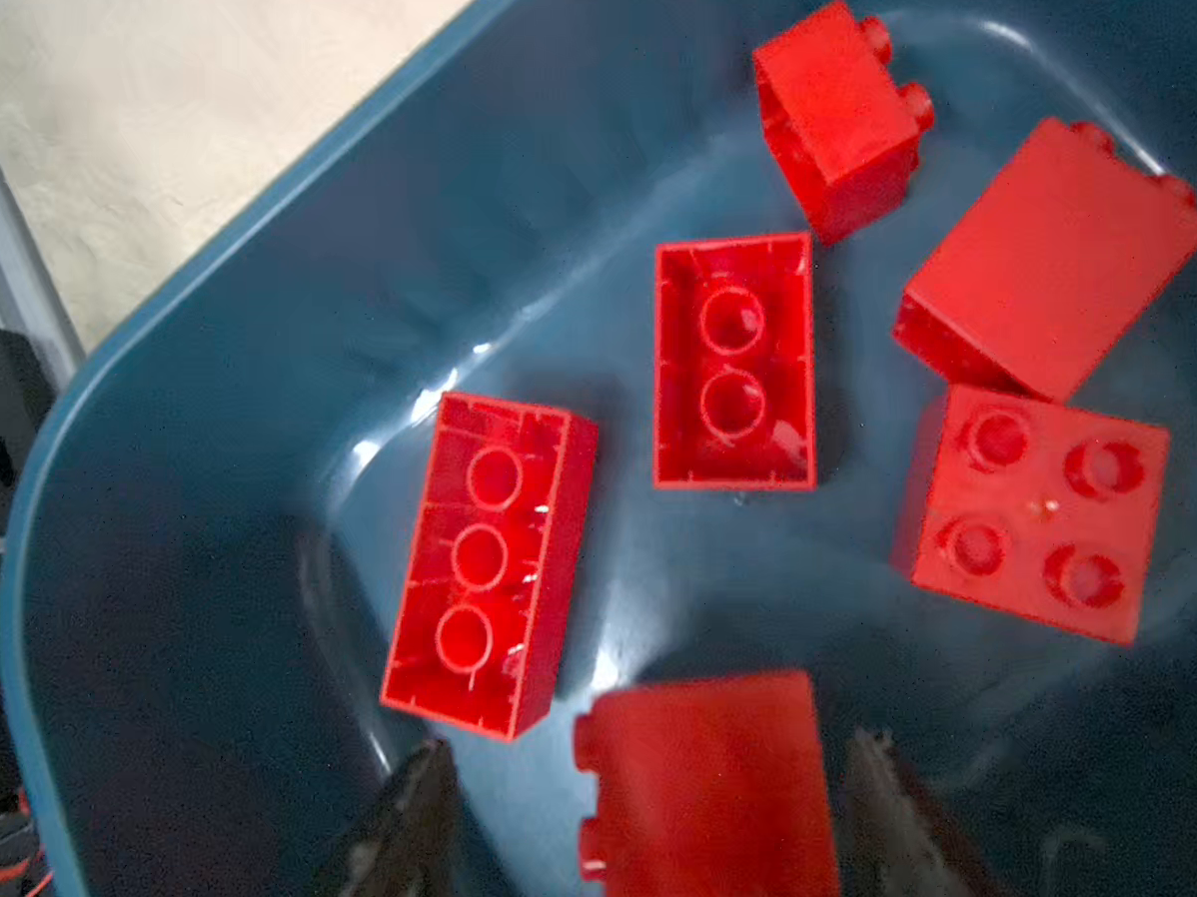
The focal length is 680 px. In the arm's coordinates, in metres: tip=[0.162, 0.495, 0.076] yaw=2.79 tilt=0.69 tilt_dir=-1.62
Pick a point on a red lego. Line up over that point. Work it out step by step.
Red lego: pixel (705, 829)
Spot straight below the gripper: (688, 743)
Error right in the picture ≈ 0.003 m
Error up in the picture ≈ -0.013 m
Picture right, in the arm's axes = (cos(yaw), sin(yaw)) = (cos(2.79), sin(2.79)) = (-0.939, 0.344)
Picture up, in the arm's axes = (-sin(yaw), cos(yaw)) = (-0.344, -0.939)
Move = error right * picture right + error up * picture up = 0.003 * (-0.939, 0.344) + (-0.013) * (-0.344, -0.939) = (0.002, 0.013) m
Target = tip + move = (0.162, 0.495) + (0.002, 0.013) = (0.164, 0.508) m
Length of the move = sqrt(0.002^2 + 0.013^2) = 0.013 m
Lined up before moving (within 0.02 m)? 0.013 < 0.02, so yes
